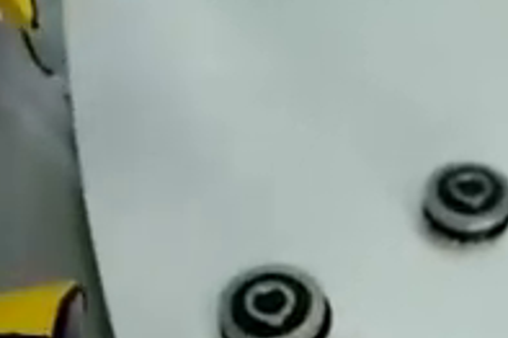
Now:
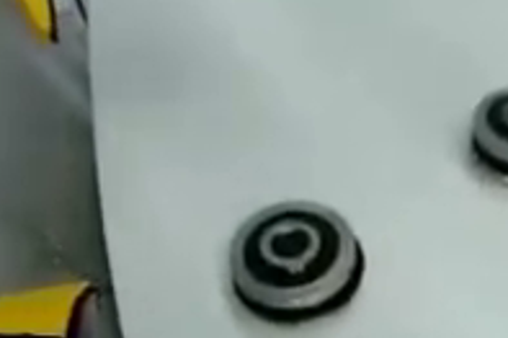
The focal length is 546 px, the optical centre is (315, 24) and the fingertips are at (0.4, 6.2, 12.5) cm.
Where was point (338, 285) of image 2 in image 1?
[311, 334]
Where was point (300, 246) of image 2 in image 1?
[278, 303]
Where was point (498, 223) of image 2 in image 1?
[448, 281]
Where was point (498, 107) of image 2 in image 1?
[446, 180]
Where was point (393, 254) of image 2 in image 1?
[357, 306]
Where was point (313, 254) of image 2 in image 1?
[289, 310]
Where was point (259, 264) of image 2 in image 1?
[244, 318]
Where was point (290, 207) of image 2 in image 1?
[268, 270]
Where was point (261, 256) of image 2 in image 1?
[246, 312]
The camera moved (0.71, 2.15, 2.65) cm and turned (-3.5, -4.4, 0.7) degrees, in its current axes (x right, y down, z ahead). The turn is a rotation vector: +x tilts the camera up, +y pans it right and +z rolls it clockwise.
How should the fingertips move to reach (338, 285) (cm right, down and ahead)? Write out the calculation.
Match in image 1: (311, 334)
Lens distortion: significant, but it mostly cancels in the depth
Without the rotation = (311, 334) rotated by (3.5, 4.4, -0.7) degrees = (356, 292)
Shift in x = 356 - 338 = 18 px
Pixels from centre = 356 - 315 = 41 px
Depth = (focal length × move right - pixels from centre × move ahead) / shift = (546 × 0.71 - 41 × 2.65) / 18 = (387.66 - 108.65) / 18 = 279.01 / 18 = 15.5 cm
Right of the camera ≈ 0.7 cm
Down from the camera ≈ 8.0 cm
From the fingertips = (right, down, depth) - fingertips = (0.7, 8.0, 15.5) - (0.4, 6.2, 12.5) = (0.3, 1.8, 3.0) cm
If I closed now, would that point be between the fingertips? no
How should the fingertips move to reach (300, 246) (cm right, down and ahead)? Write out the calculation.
Match in image 1: (278, 303)
Lens distortion: too large to triangulate
Depth ≈ 16.3 cm
Right of the camera ≈ -0.5 cm
Down from the camera ≈ 7.0 cm
From the fingertips = (right, down, depth) - fingertips = (-0.5, 7.0, 16.3) - (0.4, 6.2, 12.5) = (-0.9, 0.8, 3.8) cm
If I closed now, would that point be between the fingertips? no
